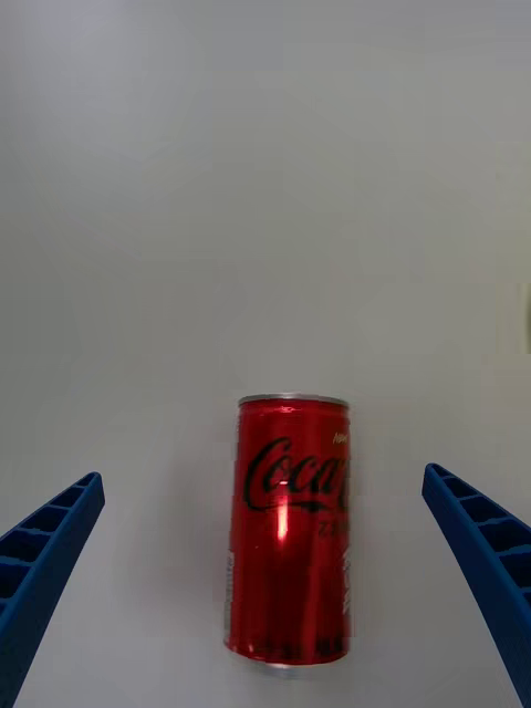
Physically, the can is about 10 centimeters in length.
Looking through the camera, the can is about 17 centimeters away.
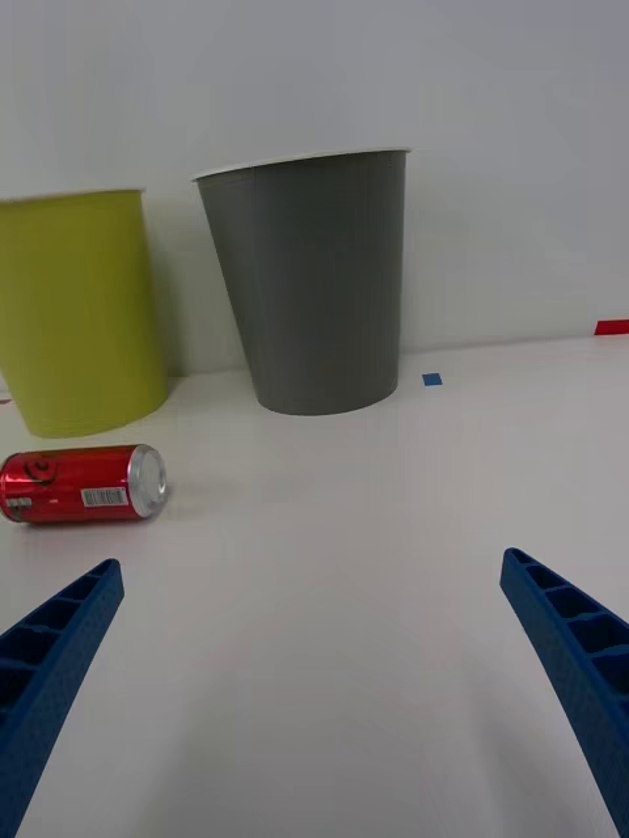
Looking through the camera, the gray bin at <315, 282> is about 45 centimeters away.
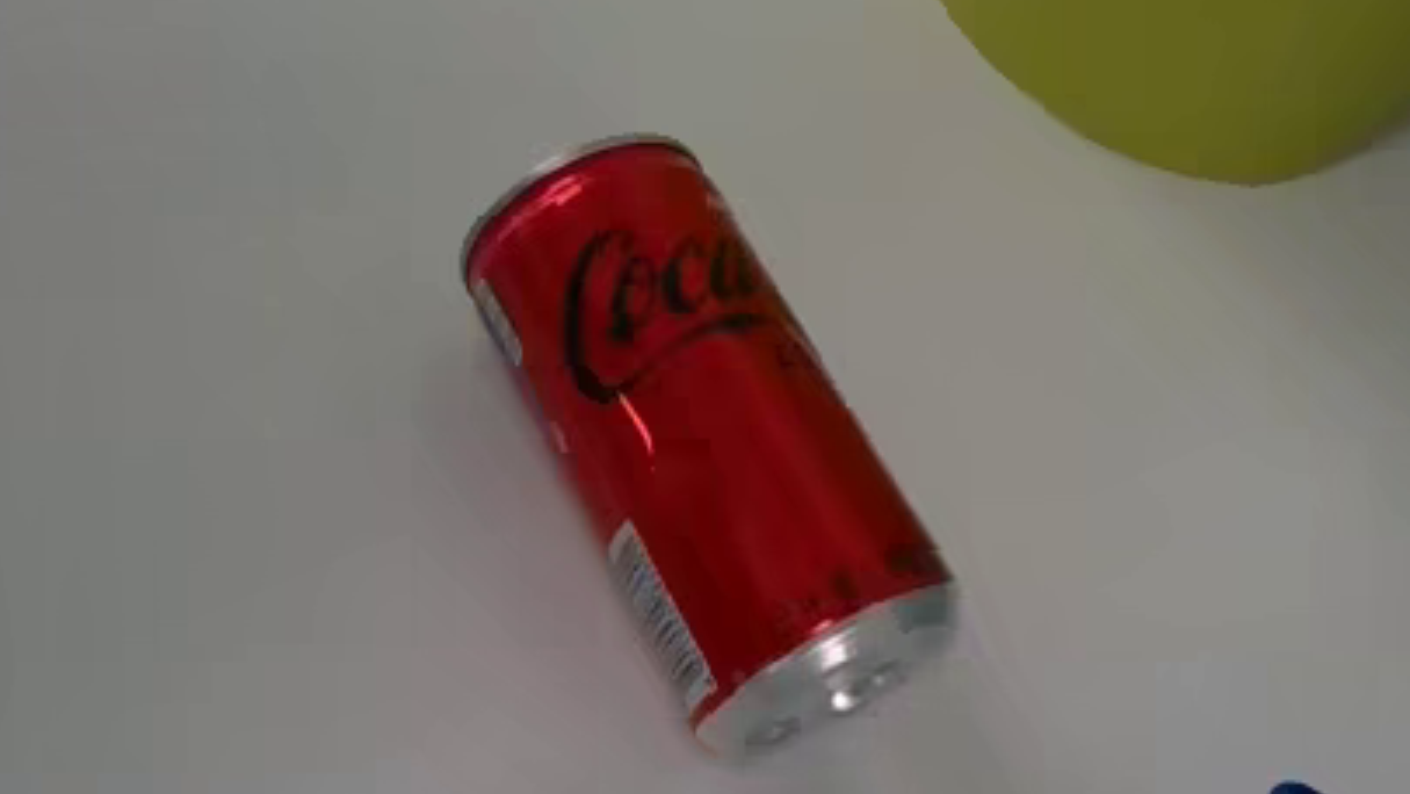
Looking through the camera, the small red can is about 23 centimeters away.
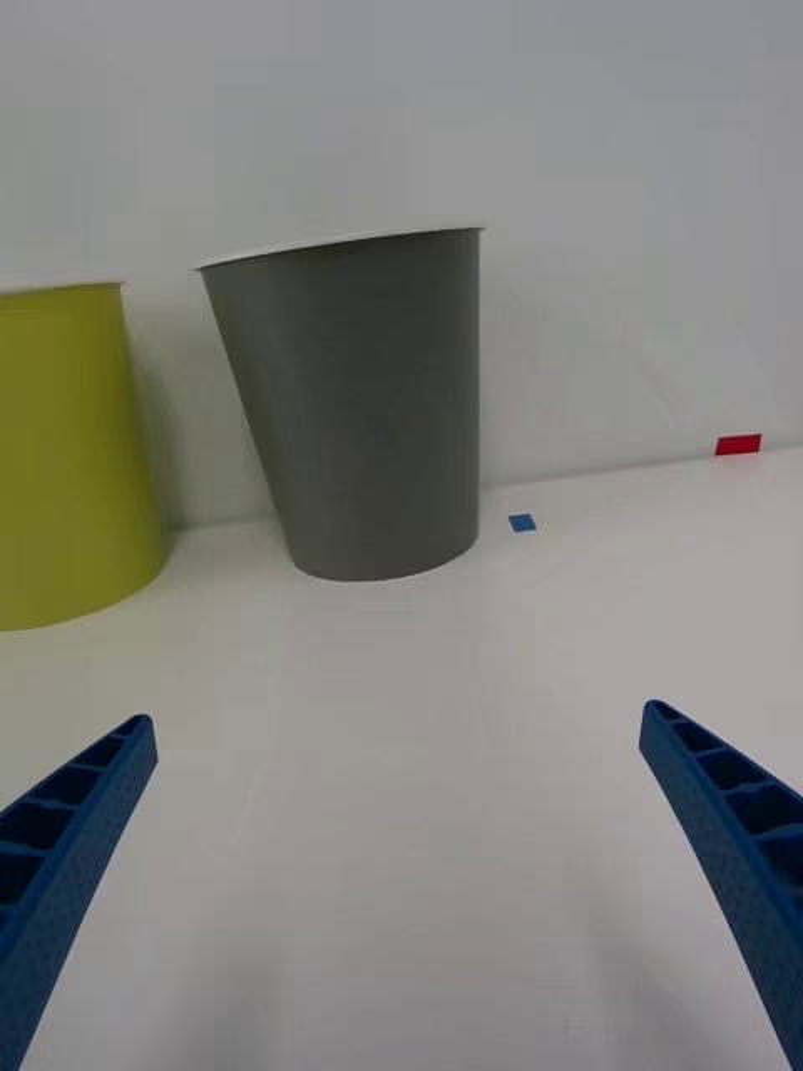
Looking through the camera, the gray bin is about 42 centimeters away.
